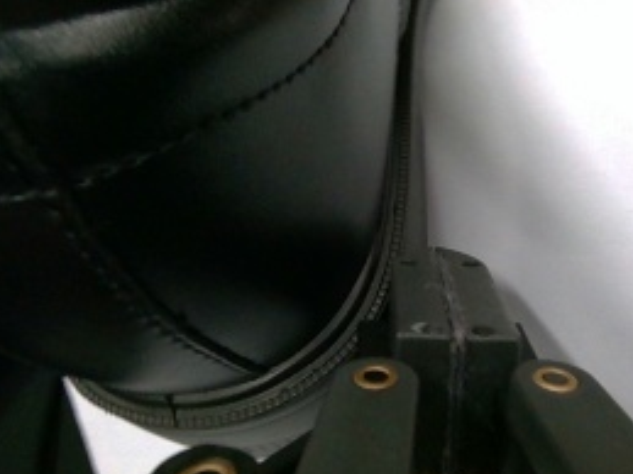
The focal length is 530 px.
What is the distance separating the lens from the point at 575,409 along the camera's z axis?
0.208ft

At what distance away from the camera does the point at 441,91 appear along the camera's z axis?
174mm

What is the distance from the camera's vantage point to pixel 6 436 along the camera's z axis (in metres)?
0.240

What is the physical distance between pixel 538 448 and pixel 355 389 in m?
0.024

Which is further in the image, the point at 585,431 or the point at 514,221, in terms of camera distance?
the point at 514,221

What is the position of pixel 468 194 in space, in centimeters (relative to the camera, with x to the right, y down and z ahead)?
(4.9, -1.4, 16.6)

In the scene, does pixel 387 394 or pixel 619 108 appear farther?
pixel 619 108

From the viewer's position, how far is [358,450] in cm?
6.0

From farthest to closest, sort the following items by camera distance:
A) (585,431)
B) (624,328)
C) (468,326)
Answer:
(624,328) → (468,326) → (585,431)

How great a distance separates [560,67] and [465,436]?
126 millimetres

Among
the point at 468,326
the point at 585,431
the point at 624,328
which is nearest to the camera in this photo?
the point at 585,431

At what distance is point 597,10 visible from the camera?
6.28 inches

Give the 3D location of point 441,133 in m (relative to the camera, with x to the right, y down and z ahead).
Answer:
(0.042, -0.034, 0.173)

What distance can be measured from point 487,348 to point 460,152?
10.3 centimetres

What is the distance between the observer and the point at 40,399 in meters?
0.243

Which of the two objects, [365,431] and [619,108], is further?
[619,108]

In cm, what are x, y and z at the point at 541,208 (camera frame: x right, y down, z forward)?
(6.7, -0.8, 15.2)

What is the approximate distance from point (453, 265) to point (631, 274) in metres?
0.062

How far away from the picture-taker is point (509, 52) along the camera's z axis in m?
0.166

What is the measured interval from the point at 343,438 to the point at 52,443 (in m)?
0.214

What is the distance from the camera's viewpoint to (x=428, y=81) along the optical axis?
0.177 meters

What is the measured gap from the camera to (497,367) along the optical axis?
0.259 ft
